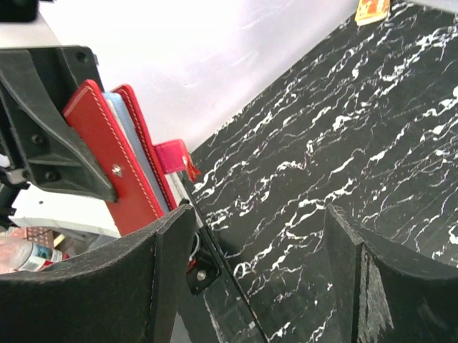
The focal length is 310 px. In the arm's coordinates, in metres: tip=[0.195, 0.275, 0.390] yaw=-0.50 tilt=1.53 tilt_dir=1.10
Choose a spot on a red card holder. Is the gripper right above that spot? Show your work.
Red card holder: pixel (136, 210)
Where the gripper would land: (390, 335)
Offset right in the picture ≈ -0.090 m
Offset up in the picture ≈ 0.026 m
Picture right, in the arm's axes = (cos(yaw), sin(yaw)) = (cos(-0.50), sin(-0.50)) = (0.878, -0.479)
Picture up, in the arm's axes = (-sin(yaw), cos(yaw)) = (0.479, 0.878)
Move = offset right * picture right + offset up * picture up = -0.090 * (0.878, -0.479) + 0.026 * (0.479, 0.878) = (-0.067, 0.066) m
Target = tip + move = (0.195, 0.275) + (-0.067, 0.066) = (0.128, 0.341) m
Length of the move = sqrt((-0.067)^2 + 0.066^2) = 0.094 m
Lined up (within 0.02 m)? 0.094 >= 0.02, so no
